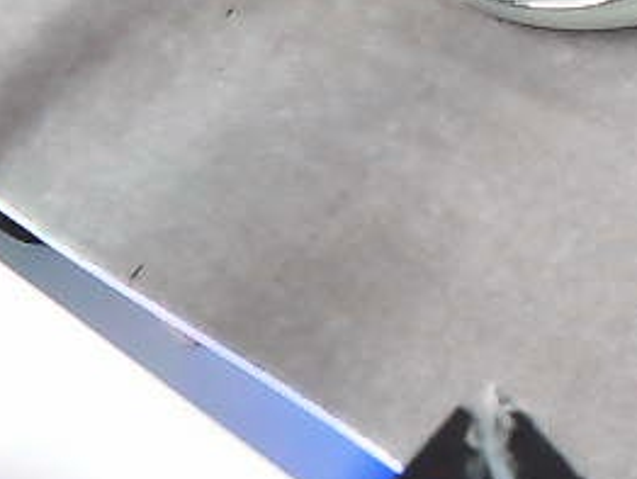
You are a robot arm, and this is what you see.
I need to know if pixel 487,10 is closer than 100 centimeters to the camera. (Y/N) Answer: Y.
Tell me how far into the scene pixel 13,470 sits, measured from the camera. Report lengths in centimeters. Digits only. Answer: 52.0
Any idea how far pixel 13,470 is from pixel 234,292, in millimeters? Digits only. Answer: 123
